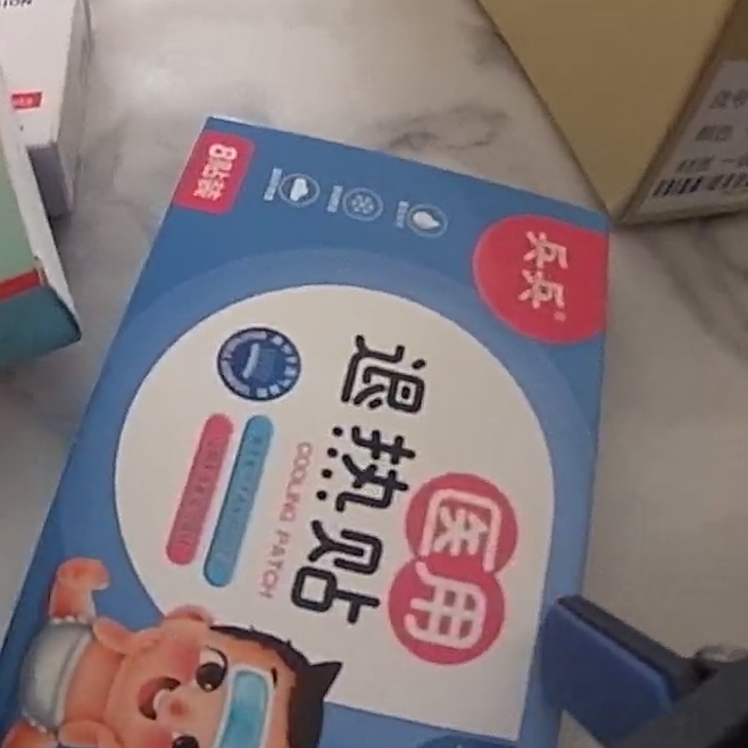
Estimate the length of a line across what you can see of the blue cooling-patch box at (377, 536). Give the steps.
Actual span ≈ 10.2 cm
Edges: (68, 455), (575, 589)
Apparent span = √((575 - 68)² + (589 - 455)²) = 524 px
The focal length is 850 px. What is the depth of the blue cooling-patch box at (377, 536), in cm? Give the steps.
Distance = focal length × actual span / apparent span = 850 × 10.2 / 524 = 16.5 cm
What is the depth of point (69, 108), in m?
0.209
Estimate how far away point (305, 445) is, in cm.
16.4
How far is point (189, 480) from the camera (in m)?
0.160
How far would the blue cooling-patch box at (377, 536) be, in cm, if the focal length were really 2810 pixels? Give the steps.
Distance = focal length × actual span / apparent span = 2810 × 10.2 / 524 = 54.7 cm
